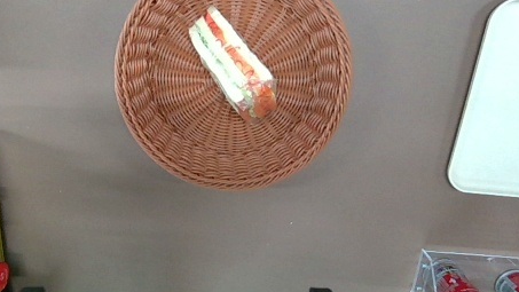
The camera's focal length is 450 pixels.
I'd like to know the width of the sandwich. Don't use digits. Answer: Five centimetres
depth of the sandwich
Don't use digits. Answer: Forty-nine centimetres
